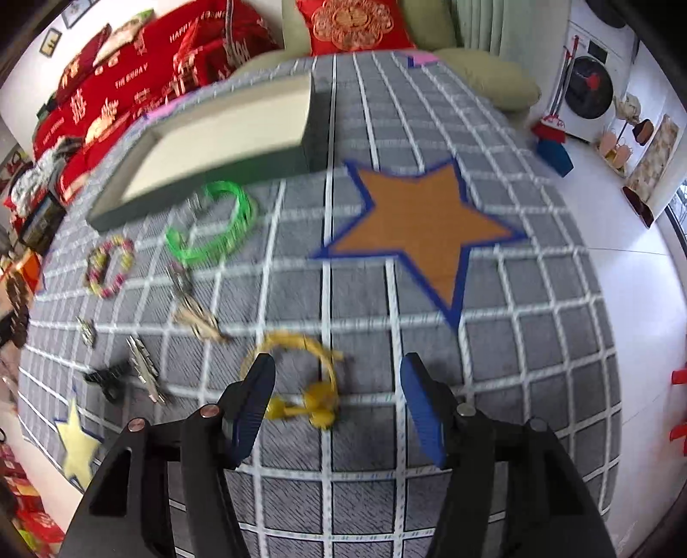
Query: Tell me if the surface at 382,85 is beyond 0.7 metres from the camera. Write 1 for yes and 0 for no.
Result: 0
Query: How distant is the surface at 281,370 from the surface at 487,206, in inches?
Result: 7.5 inches
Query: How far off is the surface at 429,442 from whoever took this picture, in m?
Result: 0.071 metres
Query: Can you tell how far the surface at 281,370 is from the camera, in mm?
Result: 144 millimetres
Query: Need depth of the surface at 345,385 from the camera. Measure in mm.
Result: 137 millimetres
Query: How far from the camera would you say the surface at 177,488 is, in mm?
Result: 116 millimetres
